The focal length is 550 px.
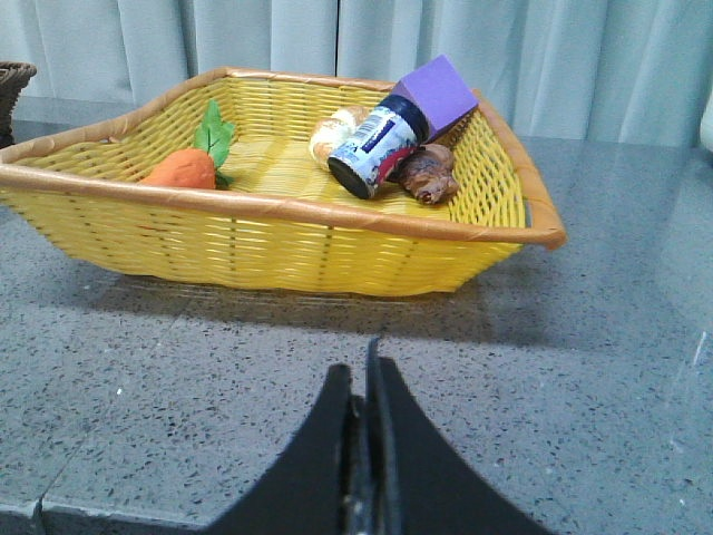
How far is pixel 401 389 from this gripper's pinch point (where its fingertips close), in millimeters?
21

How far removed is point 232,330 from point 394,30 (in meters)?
0.525

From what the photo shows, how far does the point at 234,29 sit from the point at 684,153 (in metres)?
0.589

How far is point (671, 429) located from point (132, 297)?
273 millimetres

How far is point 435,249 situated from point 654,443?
121 millimetres

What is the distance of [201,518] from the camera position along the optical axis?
0.606 ft

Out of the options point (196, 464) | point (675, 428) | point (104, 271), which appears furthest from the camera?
point (104, 271)

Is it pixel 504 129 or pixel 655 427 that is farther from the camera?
pixel 504 129

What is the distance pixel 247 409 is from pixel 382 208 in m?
0.237

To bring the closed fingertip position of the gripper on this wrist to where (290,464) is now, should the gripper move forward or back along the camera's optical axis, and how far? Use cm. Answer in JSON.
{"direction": "back", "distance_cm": 4.0}

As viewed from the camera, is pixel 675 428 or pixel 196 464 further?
pixel 675 428

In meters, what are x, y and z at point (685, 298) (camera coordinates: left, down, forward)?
(-0.206, 0.027, 0.342)

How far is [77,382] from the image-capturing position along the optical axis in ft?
0.794

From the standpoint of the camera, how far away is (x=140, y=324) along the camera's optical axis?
28.4cm

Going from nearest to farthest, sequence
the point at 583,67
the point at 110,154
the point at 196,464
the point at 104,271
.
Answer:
1. the point at 196,464
2. the point at 104,271
3. the point at 110,154
4. the point at 583,67

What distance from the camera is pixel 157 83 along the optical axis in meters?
0.750

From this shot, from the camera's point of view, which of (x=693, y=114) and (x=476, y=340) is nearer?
(x=476, y=340)

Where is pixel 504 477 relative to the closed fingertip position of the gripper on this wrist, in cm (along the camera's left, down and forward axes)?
(-5.4, 5.2, 9.0)

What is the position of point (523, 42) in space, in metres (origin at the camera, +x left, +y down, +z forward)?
(-0.208, -0.259, 0.678)

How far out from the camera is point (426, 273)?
0.275m

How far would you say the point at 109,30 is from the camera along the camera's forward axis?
0.727m

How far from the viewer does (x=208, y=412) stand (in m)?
0.229

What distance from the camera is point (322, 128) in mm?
486

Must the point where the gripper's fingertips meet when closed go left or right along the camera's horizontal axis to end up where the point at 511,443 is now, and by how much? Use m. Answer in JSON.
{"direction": "right", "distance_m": 0.061}

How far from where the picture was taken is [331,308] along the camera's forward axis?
12.05 inches

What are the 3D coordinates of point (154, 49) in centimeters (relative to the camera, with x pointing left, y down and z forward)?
(26.2, -27.0, 72.9)

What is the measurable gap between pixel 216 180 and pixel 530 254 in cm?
24.6
